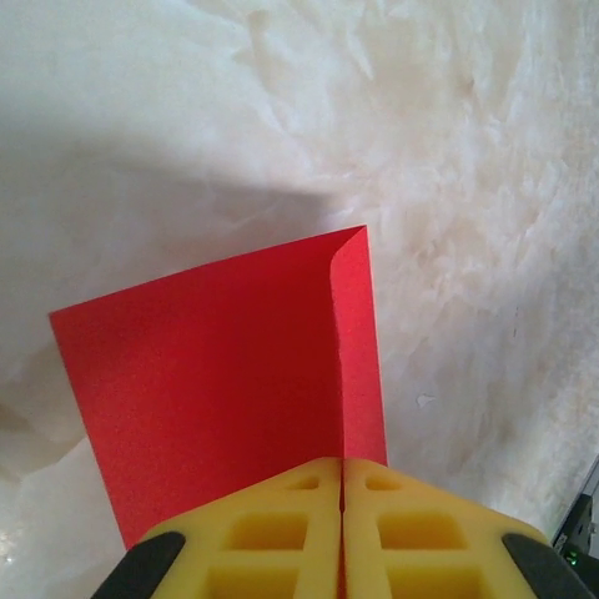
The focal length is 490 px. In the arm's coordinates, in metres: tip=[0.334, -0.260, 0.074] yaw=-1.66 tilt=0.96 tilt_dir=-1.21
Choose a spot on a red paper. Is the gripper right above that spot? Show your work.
Red paper: pixel (226, 373)
Going straight down, the gripper lands at: (221, 439)
Offset right in the picture ≈ 0.002 m
Offset up in the picture ≈ 0.015 m
Picture right, in the arm's axes = (cos(yaw), sin(yaw)) = (cos(-1.66), sin(-1.66)) = (-0.089, -0.996)
Picture up, in the arm's axes = (-sin(yaw), cos(yaw)) = (0.996, -0.089)
Move = offset right · picture right + offset up · picture up = 0.002 · (-0.089, -0.996) + 0.015 · (0.996, -0.089) = (0.015, -0.003) m
Target = tip + move = (0.334, -0.260) + (0.015, -0.003) = (0.349, -0.263) m
Length of the move = √(0.015² + (-0.003)²) = 0.015 m
Lined up (within 0.02 m)? 0.015 < 0.02, so yes
